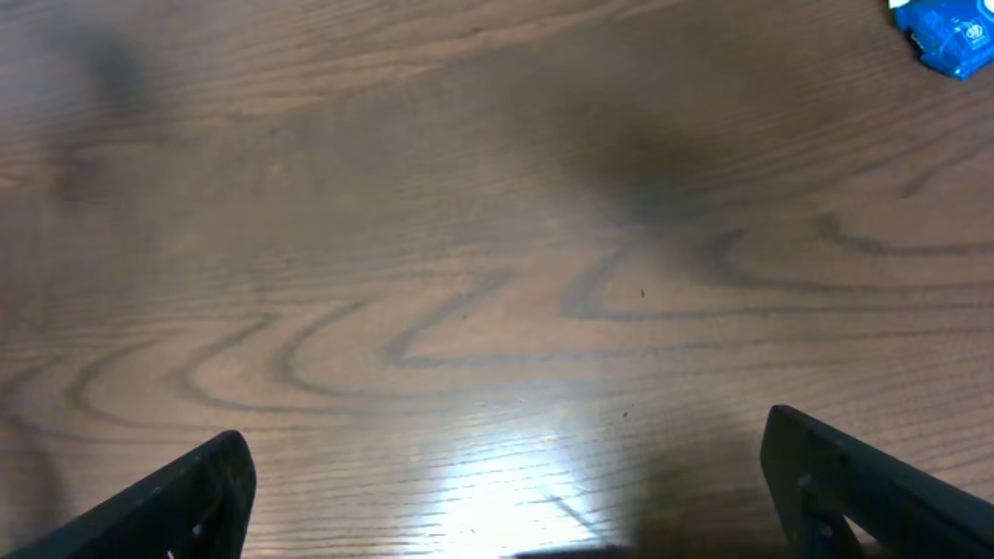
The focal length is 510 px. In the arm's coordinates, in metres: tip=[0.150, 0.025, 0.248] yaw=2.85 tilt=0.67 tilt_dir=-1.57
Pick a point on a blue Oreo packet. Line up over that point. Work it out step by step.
Blue Oreo packet: pixel (960, 39)
Where the gripper would land: (577, 405)
Offset right in the image ~ 0.239 m
Offset up in the image ~ 0.221 m
Image right, in the arm's axes = (cos(yaw), sin(yaw)) = (cos(2.85), sin(2.85)) = (-0.958, 0.287)
Image up, in the arm's axes = (-sin(yaw), cos(yaw)) = (-0.287, -0.958)
Move = offset right * image right + offset up * image up = 0.239 * (-0.958, 0.287) + 0.221 * (-0.287, -0.958) = (-0.292, -0.143) m
New position = tip + move = (0.150, 0.025) + (-0.292, -0.143) = (-0.142, -0.118) m
Length of the move = sqrt((-0.292)**2 + (-0.143)**2) = 0.325 m
Lined up already (within 0.02 m)? 0.325 >= 0.02, so no
